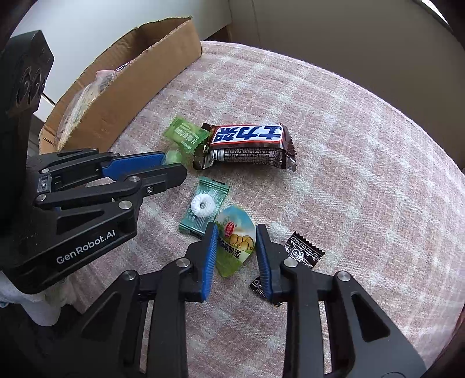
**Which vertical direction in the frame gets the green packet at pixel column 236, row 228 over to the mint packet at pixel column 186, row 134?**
Up

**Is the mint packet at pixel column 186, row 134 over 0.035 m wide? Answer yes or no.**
No

